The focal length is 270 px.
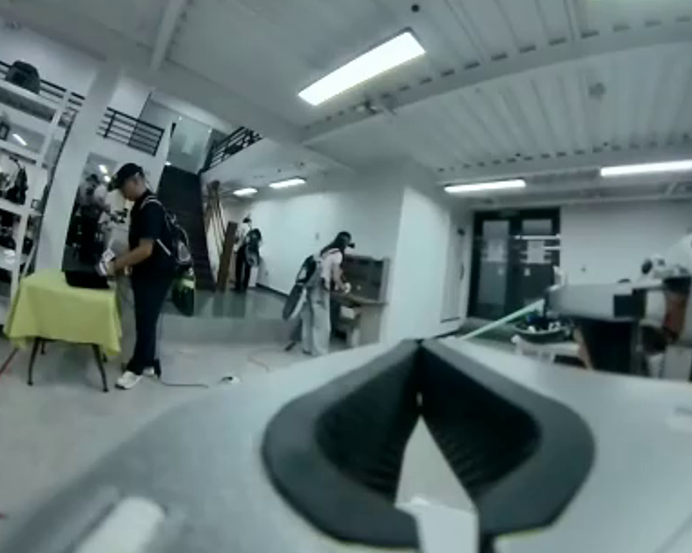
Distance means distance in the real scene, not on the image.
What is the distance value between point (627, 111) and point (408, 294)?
395.4 centimetres

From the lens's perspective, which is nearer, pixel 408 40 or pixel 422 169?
pixel 408 40

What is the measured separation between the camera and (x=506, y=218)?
4896 mm

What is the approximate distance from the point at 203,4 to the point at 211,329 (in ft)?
11.39

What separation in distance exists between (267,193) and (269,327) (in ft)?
12.97

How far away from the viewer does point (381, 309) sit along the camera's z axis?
4.15 m

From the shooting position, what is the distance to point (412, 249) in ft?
14.11

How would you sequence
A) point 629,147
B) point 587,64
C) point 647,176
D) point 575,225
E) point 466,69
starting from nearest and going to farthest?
point 587,64 < point 466,69 < point 629,147 < point 647,176 < point 575,225

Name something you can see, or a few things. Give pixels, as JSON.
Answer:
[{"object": "yellow-green table", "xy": [67, 310]}]

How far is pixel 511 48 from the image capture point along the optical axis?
4.788ft

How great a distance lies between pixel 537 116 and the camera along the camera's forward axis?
227.1 cm

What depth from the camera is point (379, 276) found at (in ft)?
13.68

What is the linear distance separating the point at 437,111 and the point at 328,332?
3091 mm

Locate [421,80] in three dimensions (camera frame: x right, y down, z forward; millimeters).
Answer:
(696, -1956, 2202)

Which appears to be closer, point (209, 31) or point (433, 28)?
point (433, 28)

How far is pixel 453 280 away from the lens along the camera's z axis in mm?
5084

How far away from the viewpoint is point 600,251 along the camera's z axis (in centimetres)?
379.1

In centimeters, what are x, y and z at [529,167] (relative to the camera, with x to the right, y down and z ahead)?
(275.7, -156.2, 327.5)
